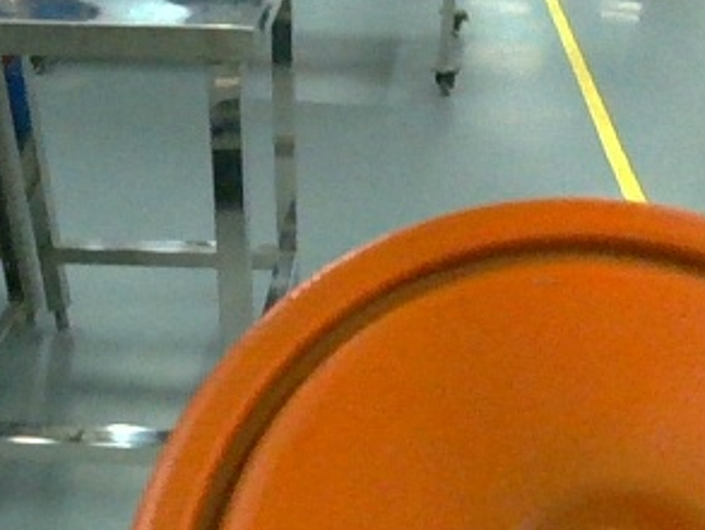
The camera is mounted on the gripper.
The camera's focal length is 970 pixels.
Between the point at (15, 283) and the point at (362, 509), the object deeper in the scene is the point at (15, 283).
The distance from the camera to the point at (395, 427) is 8.5 cm.
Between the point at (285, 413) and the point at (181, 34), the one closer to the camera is the point at (285, 413).
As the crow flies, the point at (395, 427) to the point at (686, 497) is 2.6 cm.
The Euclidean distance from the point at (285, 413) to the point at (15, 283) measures 192.1 cm.
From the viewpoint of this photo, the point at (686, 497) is 8.3 cm away.
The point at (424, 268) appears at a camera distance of 8.7 cm.
